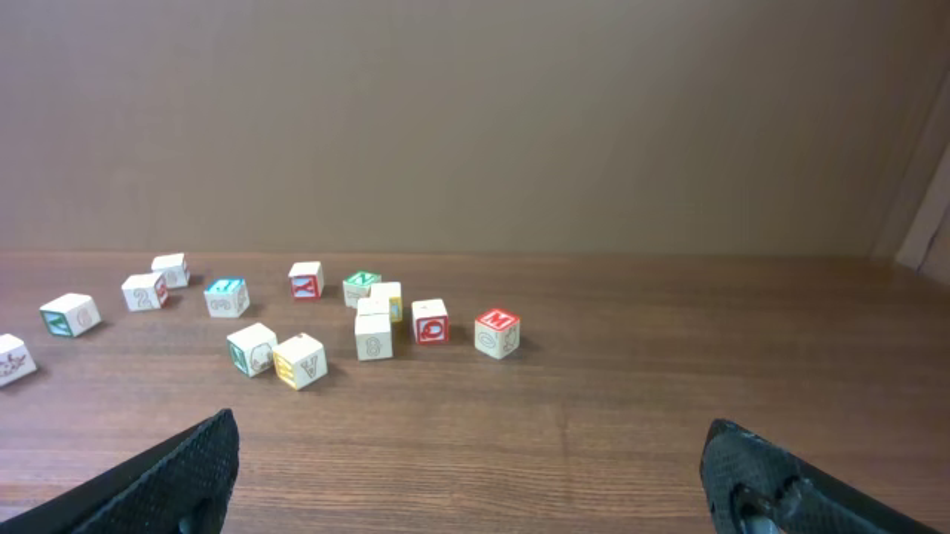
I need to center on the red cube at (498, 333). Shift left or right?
Right
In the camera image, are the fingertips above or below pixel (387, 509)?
Above
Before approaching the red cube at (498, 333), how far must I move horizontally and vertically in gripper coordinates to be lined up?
0.022 metres right, 0.154 metres down
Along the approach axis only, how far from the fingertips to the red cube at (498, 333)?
Roughly 0.282 metres
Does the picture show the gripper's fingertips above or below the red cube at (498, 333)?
Below
